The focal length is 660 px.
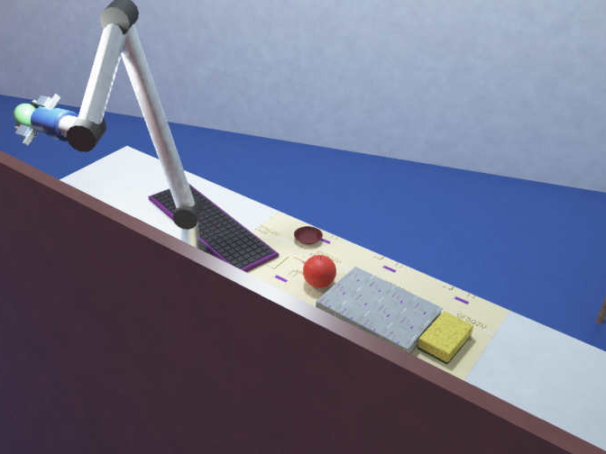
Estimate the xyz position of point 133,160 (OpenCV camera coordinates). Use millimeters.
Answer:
(-528, -207, 2069)

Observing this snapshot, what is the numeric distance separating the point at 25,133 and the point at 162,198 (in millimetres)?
505

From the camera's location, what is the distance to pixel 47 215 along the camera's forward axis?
91.1 cm

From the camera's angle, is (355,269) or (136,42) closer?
(136,42)

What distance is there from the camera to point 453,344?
1.419m

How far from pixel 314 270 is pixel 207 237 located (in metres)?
0.330

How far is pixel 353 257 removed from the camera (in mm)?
1708

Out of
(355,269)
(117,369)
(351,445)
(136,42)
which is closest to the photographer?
(351,445)

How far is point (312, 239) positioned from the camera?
1758 millimetres

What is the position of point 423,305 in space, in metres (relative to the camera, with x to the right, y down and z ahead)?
(0.275, 0.180, 1.518)

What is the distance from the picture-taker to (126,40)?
133.7cm

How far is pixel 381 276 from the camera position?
164.7 centimetres

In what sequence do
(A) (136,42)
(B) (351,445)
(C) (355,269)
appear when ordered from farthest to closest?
(C) (355,269), (A) (136,42), (B) (351,445)

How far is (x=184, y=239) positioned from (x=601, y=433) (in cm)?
99.9

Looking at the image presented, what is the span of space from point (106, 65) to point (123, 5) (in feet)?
0.404

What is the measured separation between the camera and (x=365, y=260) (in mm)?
1697

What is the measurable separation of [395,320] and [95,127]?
2.476ft

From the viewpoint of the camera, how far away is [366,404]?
0.694m

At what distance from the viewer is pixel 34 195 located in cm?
90.4

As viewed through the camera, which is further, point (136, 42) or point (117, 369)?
point (136, 42)

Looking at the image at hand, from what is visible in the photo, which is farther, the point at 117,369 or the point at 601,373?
the point at 601,373

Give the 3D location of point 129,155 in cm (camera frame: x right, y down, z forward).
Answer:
(-54.9, -22.6, 209.5)

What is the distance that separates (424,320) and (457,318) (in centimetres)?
7.6
